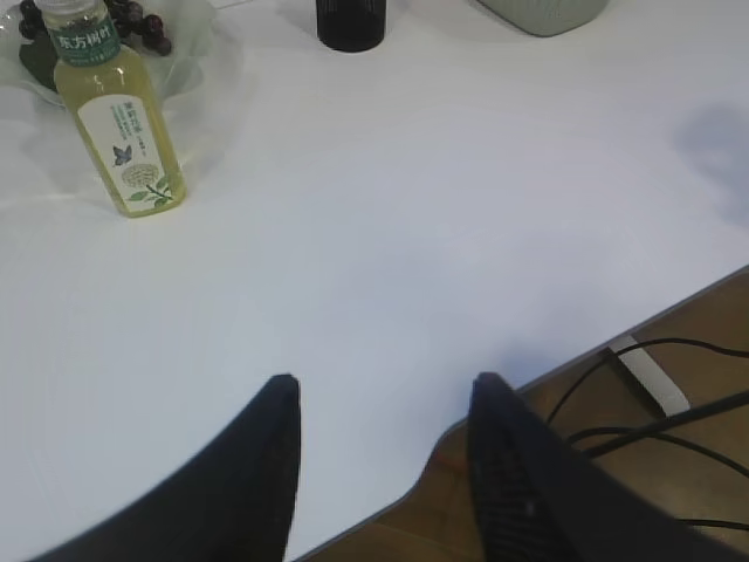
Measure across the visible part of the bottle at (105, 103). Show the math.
Actual size ~ 5.7 cm
Opposite edges: (73, 115), (151, 87)
Size in the image = sqrt((151 - 73)**2 + (115 - 87)**2) = 83 px
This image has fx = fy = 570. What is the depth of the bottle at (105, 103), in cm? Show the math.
Distance from the camera = focal length * actual size / size in the image = 570 * 5.7 / 83 = 39.1 cm
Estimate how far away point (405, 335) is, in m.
0.44
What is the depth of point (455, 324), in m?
0.45
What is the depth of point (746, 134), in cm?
59.4
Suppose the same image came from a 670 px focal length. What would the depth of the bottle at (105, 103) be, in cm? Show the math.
Distance from the camera = focal length * actual size / size in the image = 670 * 5.7 / 83 = 46.0 cm
